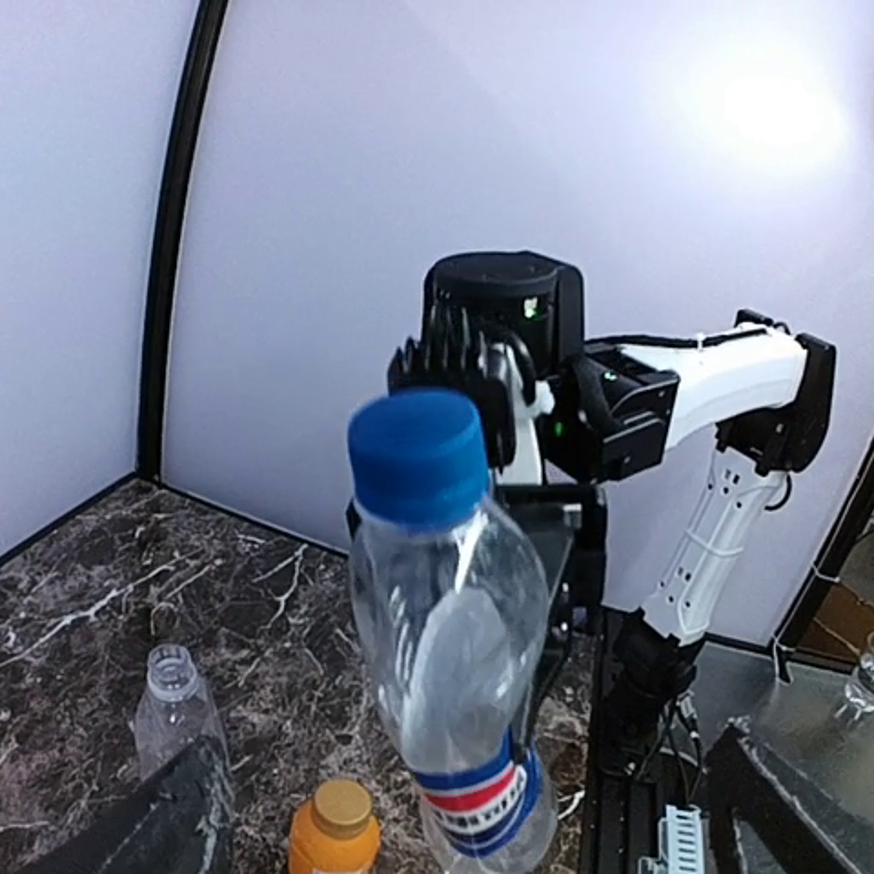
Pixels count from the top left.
hand left of the orange bottle at (334, 827)? Answer yes or no.
No

Is the blue cap at (414, 441) located at a straight-line distance of at most 3.7 cm from the gripper's fingertips? Answer yes or no.
No

Is the orange bottle at (334, 827) farther from the camera than the blue cap at (414, 441)? Answer farther if so, closer if not.
farther

Vertically in the frame, which direction is the orange bottle at (334, 827) from the blue cap at (414, 441): down or up?
down

